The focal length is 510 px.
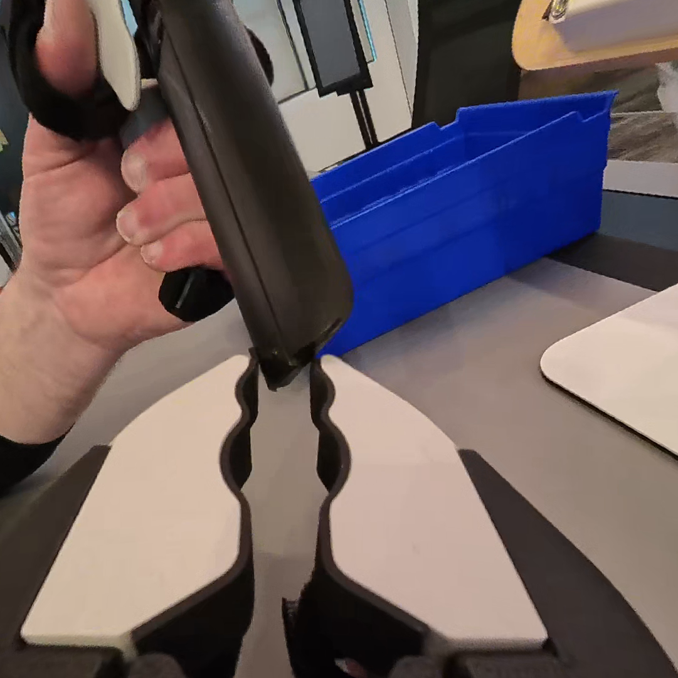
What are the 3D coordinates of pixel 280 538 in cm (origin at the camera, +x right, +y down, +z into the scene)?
(-3.4, 11.0, 26.2)

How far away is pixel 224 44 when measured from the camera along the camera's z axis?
0.467 feet

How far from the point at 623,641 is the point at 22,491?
447 mm

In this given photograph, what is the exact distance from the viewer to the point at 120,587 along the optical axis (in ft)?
0.203

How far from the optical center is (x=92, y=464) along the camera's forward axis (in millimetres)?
83

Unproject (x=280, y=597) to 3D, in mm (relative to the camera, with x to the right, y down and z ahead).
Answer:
(-30, 126, 229)

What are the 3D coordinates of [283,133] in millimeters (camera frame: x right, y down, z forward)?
(-16, -51, 135)

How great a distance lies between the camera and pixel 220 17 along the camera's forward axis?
14.6 cm

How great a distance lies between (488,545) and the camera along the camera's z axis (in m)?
0.075

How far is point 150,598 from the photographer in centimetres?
6.1

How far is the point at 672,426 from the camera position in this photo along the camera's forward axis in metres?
0.250

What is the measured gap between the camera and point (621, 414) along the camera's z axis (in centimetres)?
26.5

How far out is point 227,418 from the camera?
0.099 meters

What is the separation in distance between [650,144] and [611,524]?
3202 millimetres
